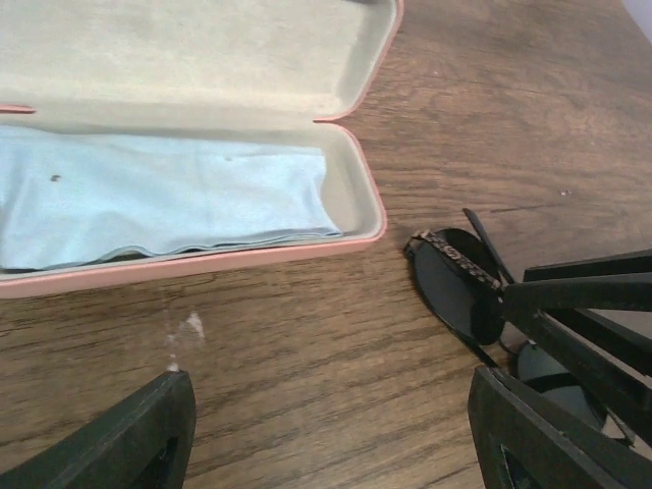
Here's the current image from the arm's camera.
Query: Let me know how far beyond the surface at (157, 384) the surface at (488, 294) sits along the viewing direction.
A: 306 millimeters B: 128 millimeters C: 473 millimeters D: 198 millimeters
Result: B
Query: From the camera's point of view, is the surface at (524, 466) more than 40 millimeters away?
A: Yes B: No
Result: A
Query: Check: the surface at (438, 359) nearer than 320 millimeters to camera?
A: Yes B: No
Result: A
